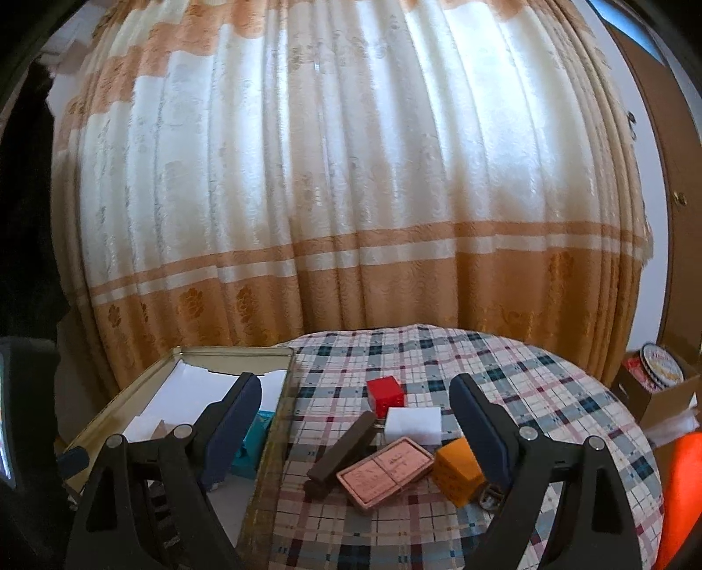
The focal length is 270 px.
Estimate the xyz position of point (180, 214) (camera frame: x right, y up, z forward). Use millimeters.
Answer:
(-436, 221, 552)

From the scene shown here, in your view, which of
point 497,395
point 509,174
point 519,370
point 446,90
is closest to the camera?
point 497,395

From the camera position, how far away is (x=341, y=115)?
44.0cm

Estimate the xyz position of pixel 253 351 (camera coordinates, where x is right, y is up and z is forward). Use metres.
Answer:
(-0.139, -0.069, 0.354)

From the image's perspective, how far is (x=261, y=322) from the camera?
0.595 metres

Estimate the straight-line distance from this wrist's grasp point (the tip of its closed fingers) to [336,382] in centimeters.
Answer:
23.0

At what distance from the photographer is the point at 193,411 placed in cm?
26.5

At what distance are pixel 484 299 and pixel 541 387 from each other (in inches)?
11.13

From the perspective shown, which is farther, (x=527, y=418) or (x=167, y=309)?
(x=167, y=309)

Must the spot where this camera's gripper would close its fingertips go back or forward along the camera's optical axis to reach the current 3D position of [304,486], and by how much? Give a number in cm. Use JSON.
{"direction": "forward", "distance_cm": 4.3}

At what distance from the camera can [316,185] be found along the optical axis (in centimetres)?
49.5

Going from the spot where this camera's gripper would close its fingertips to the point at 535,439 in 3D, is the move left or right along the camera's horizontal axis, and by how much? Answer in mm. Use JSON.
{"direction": "right", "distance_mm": 55}

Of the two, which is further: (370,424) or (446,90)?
(446,90)

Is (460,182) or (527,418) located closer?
(527,418)

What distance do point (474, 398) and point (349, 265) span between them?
1.472 feet

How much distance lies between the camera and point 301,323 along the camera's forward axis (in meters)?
0.565

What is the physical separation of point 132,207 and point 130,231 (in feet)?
0.227

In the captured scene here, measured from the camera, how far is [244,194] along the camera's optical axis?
1.834ft

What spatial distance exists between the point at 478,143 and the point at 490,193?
0.352ft

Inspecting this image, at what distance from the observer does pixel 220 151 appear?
464mm

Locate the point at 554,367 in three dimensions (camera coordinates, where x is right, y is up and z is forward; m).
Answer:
(0.262, -0.085, 0.272)

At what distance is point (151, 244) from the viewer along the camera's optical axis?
581 millimetres

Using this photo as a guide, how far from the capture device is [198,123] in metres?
0.521

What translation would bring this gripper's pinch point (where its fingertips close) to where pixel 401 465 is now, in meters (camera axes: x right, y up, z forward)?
(0.037, -0.092, 0.053)

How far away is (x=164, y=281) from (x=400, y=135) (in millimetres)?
640

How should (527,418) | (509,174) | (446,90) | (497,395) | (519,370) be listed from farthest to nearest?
(509,174) > (446,90) > (519,370) > (497,395) > (527,418)

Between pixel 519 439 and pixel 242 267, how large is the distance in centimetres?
58.9
